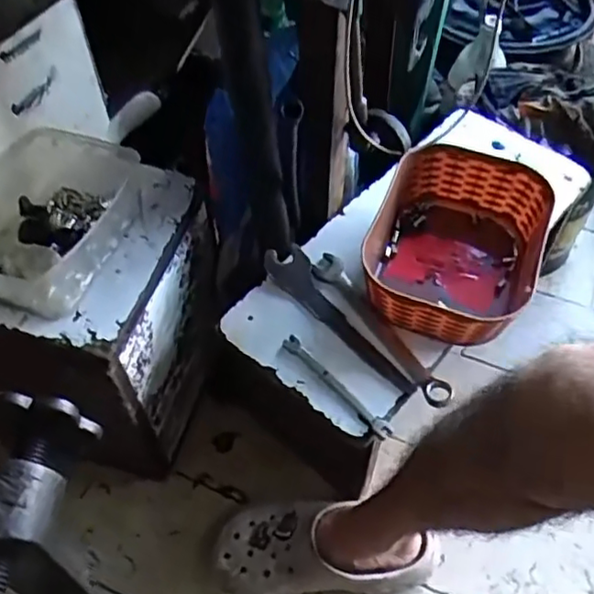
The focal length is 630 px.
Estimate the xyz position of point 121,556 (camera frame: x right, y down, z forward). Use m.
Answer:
(-0.204, 0.302, 0.734)

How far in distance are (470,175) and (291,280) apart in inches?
9.05

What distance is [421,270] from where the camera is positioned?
663 millimetres

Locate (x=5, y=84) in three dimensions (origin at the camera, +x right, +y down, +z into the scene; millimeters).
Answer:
(-263, -191, 568)

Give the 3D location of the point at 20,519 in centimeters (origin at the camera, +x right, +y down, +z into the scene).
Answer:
(-12.5, 10.1, 28.6)

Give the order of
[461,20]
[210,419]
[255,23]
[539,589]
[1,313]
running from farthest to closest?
[461,20]
[210,419]
[539,589]
[1,313]
[255,23]

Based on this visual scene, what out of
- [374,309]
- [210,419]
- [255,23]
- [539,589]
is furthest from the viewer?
[210,419]

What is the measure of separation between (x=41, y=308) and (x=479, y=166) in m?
0.464

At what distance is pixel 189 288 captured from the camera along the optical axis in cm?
69.3

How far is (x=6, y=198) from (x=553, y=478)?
0.534m

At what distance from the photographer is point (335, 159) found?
62.6cm

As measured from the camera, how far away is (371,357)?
0.612m

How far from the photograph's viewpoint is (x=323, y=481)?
2.555ft

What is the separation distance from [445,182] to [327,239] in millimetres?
148

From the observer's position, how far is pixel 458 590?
2.331ft

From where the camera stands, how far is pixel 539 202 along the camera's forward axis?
2.155 ft

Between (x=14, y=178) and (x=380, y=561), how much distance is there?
21.64 inches

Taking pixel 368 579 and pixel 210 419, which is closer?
pixel 368 579

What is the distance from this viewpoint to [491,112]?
852 mm

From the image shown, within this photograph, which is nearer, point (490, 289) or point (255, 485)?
point (490, 289)

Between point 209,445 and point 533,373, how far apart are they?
21.27 inches

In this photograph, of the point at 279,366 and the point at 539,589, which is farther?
the point at 539,589

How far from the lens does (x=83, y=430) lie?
1.067 ft
